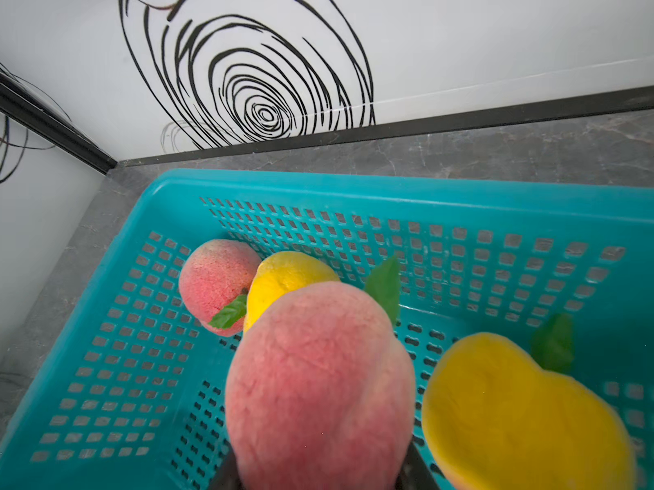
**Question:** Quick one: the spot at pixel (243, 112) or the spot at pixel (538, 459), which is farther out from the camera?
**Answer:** The spot at pixel (243, 112)

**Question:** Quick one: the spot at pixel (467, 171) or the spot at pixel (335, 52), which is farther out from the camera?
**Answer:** The spot at pixel (335, 52)

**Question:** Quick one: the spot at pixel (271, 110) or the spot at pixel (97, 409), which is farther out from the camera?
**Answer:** The spot at pixel (271, 110)

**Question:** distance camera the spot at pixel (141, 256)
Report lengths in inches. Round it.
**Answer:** Approximately 9 inches

